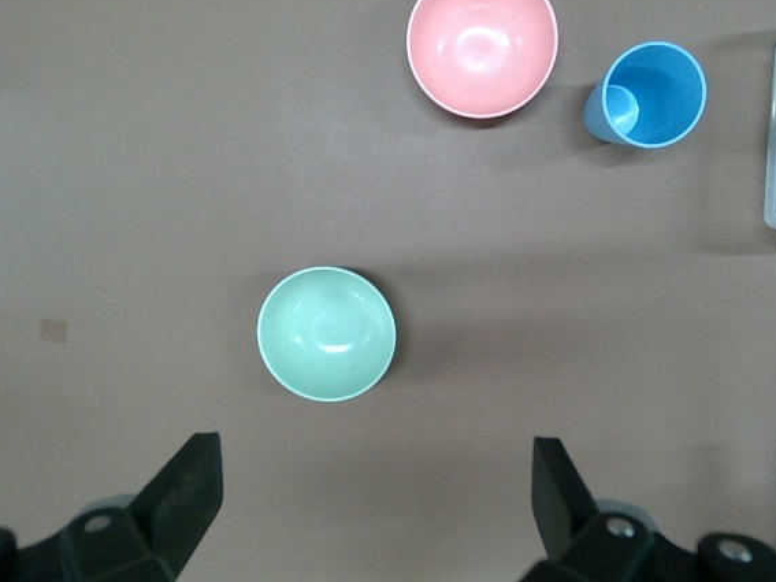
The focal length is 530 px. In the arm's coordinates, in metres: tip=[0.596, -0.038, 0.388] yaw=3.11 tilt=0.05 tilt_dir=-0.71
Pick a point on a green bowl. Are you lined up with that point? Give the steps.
Green bowl: at (326, 325)
Where the gripper would land: (416, 279)
Error right in the image ~ -0.096 m
Error up in the image ~ -0.049 m
Image right, in the arm's axes = (cos(yaw), sin(yaw)) = (cos(3.11), sin(3.11)) = (-1.000, 0.032)
Image up, in the arm's axes = (-sin(yaw), cos(yaw)) = (-0.032, -1.000)
Move = error right * image right + error up * image up = -0.096 * (-1.000, 0.032) + (-0.049) * (-0.032, -1.000) = (0.098, 0.046) m
Target = tip + move = (0.596, -0.038) + (0.098, 0.046) = (0.694, 0.008) m
Length of the move = sqrt(0.098**2 + 0.046**2) = 0.108 m
Lined up (within 0.02 m)? 0.108 >= 0.02, so no
